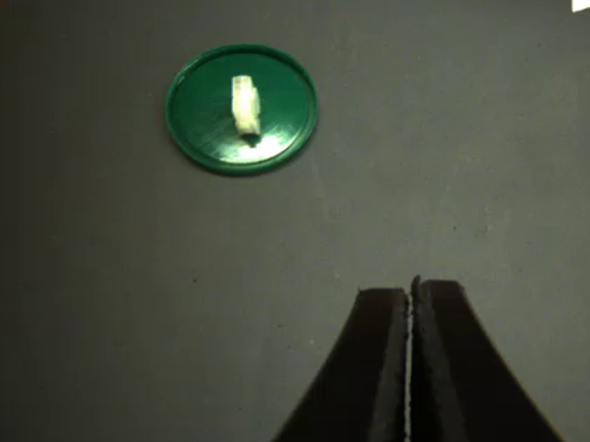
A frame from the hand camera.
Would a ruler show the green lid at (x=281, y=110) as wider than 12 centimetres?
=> no
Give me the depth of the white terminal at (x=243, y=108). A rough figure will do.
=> Around 38 centimetres.
